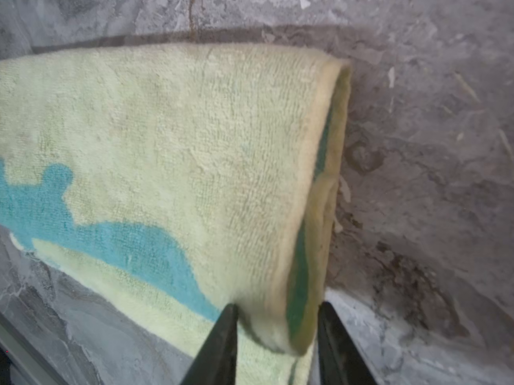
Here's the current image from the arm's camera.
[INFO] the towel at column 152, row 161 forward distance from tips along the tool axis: 4.8 centimetres
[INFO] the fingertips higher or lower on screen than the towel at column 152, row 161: Lower
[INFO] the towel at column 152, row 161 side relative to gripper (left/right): Left
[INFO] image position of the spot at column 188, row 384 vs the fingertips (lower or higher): Lower
